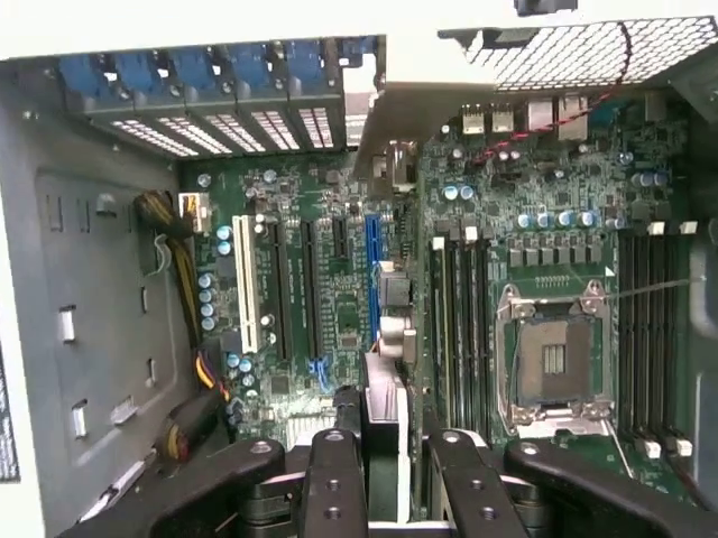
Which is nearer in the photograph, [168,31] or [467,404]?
[168,31]

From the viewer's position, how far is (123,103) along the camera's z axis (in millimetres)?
171

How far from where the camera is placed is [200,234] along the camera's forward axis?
11.12 inches

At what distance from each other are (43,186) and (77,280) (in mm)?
38

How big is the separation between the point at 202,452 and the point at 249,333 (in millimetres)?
73

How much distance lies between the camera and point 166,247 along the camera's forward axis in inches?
9.60

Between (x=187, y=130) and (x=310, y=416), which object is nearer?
(x=187, y=130)

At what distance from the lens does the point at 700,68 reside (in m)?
0.208

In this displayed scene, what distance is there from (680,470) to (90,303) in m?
0.358

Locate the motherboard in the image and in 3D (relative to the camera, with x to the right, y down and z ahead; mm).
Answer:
(324, 279), at (-21, 3, 286)

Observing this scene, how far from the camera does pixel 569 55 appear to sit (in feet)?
0.624

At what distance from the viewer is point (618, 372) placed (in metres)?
0.292

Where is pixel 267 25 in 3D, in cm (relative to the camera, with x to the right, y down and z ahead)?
(-2.7, -7.4, 13.0)

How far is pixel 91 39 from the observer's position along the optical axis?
132 millimetres

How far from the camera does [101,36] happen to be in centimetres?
13.2

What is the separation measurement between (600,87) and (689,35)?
80 mm

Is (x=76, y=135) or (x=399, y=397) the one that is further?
(x=76, y=135)

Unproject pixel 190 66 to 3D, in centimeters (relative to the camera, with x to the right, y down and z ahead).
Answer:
(-6.0, -7.4, 15.7)

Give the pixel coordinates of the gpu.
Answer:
(384,336)
